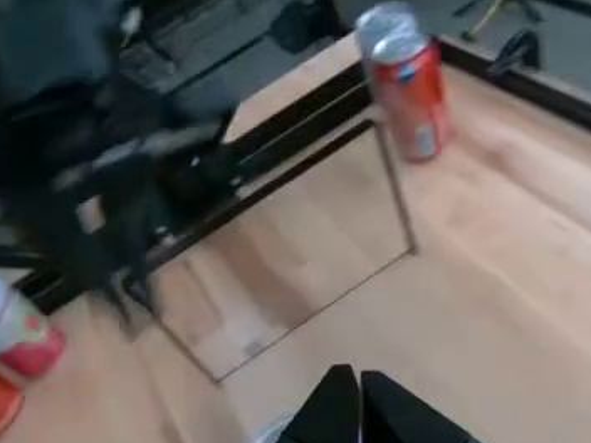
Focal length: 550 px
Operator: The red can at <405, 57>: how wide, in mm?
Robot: 67 mm.
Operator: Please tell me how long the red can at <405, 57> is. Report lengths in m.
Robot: 0.132 m.
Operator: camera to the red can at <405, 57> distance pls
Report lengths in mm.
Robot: 516 mm.
